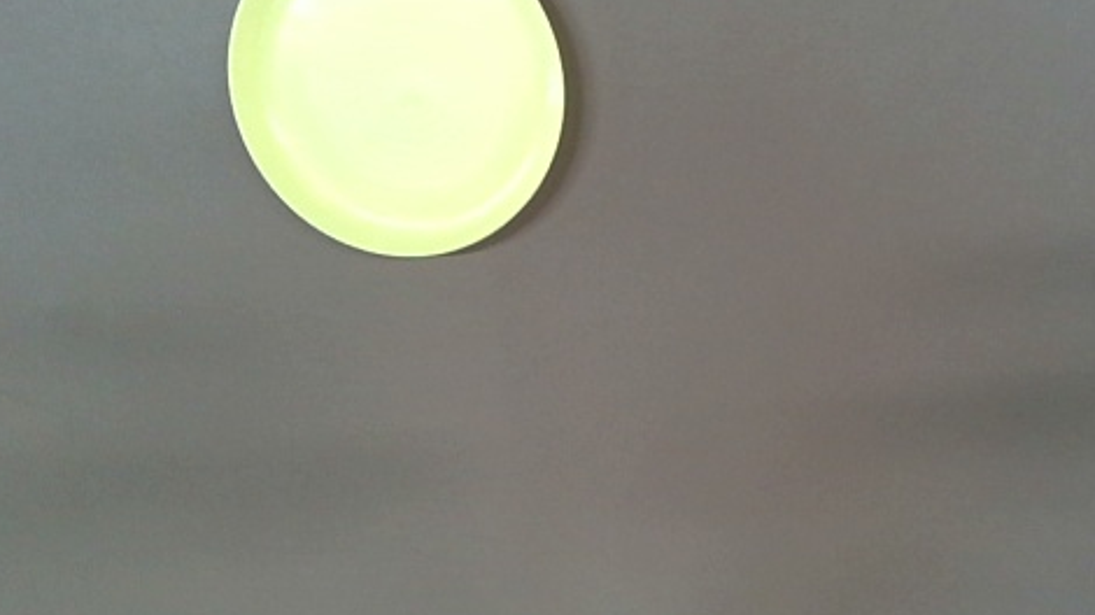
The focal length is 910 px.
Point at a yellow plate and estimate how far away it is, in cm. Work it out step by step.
Location: (394, 66)
Edges: (229, 81), (562, 81)
Size in the image = 562 - 229 = 333 px
Actual size ~ 18.4 cm
Distance from the camera = focal length * actual size / size in the image = 910 * 18.4 / 333 = 50.3 cm
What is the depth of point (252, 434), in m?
0.571
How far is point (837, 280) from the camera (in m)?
0.529
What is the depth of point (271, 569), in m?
0.599
